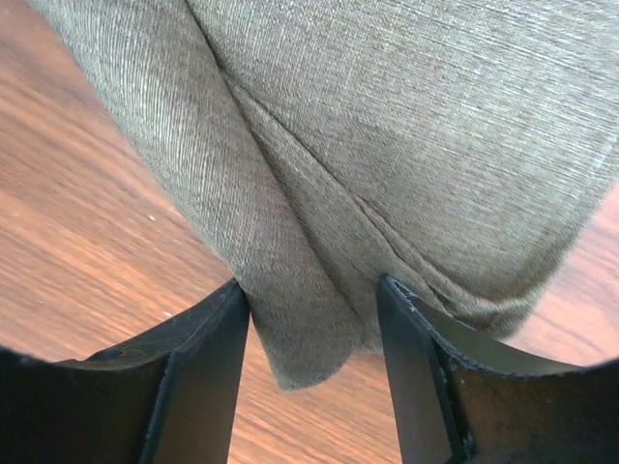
Operator: How much farther forward along the tool axis is the cloth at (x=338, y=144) than the fingertips?
Robot: 3.0 centimetres ahead.
Operator: how far sideways is the cloth from the tool tip
Robot: About 0.9 centimetres right, I think.
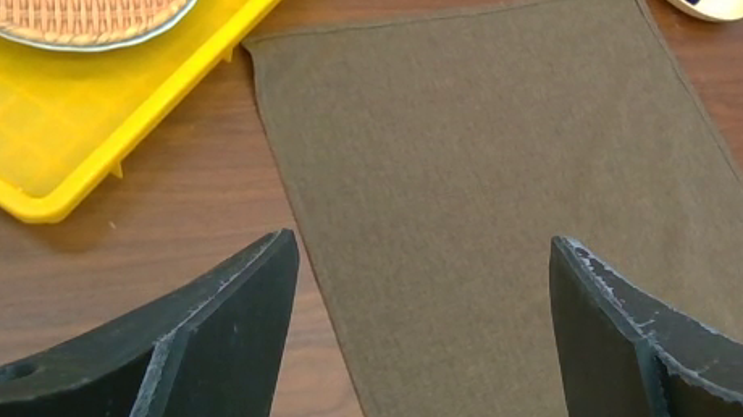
Operator: How much farther forward along the tool axis is the yellow tray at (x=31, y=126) than the fingertips?
Robot: 21.7 centimetres ahead.
Operator: how far sideways is the yellow tray from the tool tip
Robot: About 28.4 centimetres left, I think.
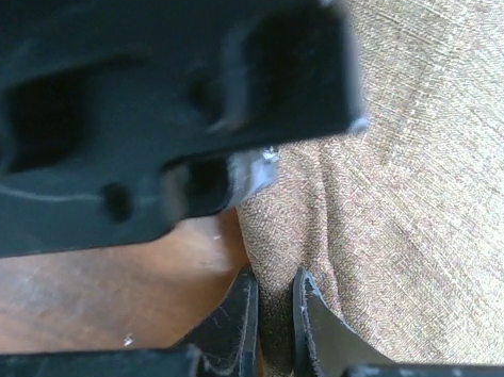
Operator: How much farther forward along the tool axis is the thin olive-brown cloth napkin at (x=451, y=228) than the fingertips?
Robot: 2.9 centimetres ahead.
Operator: how far sideways is the thin olive-brown cloth napkin from the tool tip
Robot: About 7.2 centimetres right, I think.
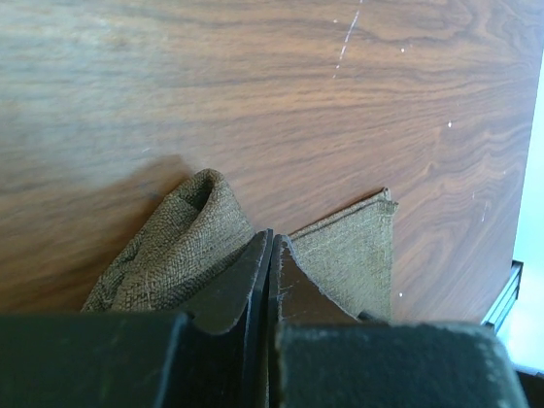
Operator: how far sideways is the cloth at (x=197, y=232) from the tool tip
Robot: About 2.1 centimetres left, I think.
